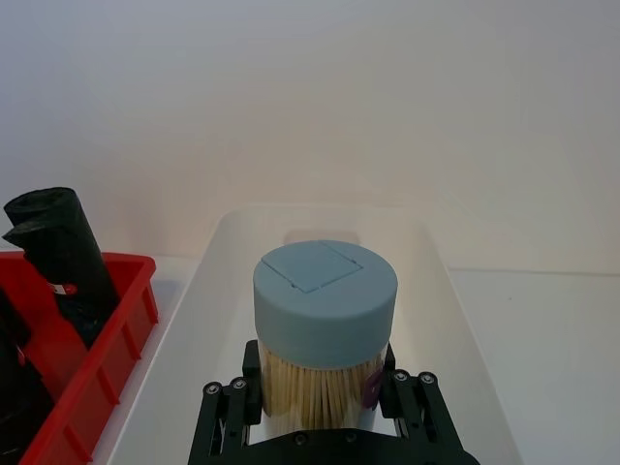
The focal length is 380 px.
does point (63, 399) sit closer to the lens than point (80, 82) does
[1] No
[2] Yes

2

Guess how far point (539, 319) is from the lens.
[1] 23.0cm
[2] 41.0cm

2

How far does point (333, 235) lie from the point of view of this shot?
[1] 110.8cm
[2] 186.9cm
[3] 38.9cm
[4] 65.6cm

3

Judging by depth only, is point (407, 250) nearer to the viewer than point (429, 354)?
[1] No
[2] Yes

1

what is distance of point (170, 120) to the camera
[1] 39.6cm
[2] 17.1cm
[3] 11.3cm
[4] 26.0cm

1

